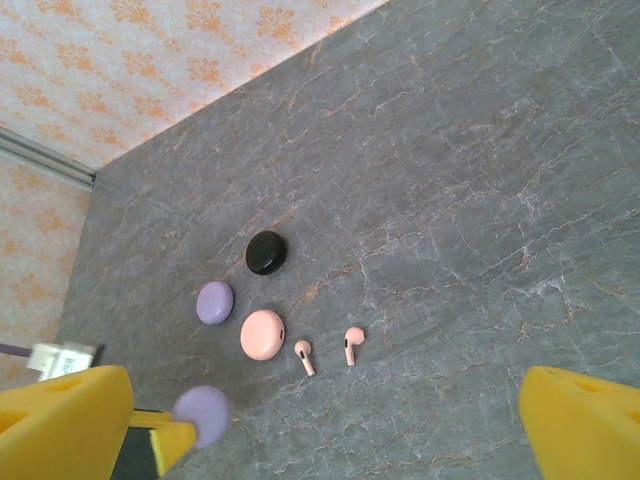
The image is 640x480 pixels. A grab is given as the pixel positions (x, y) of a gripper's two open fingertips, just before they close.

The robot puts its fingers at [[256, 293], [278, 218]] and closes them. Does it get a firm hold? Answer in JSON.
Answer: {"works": true}

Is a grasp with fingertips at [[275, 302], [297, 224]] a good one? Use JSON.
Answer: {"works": false, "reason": "slips"}

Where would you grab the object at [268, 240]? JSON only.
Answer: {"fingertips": [[257, 284], [283, 226]]}

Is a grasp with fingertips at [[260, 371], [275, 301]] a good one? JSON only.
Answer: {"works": true}

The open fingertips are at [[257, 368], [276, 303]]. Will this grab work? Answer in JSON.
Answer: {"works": true}

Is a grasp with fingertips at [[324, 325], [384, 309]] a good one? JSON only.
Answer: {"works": false, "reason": "misses"}

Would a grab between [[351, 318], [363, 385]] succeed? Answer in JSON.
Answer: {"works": false, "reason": "slips"}

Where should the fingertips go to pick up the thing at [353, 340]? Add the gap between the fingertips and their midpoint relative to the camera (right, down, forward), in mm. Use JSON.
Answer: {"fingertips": [[335, 341], [380, 343]], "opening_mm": 44, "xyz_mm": [29, 92, 340]}

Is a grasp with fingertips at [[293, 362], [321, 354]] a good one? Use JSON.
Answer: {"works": true}

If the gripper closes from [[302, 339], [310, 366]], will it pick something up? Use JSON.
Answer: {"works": false, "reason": "finger_hits_object"}

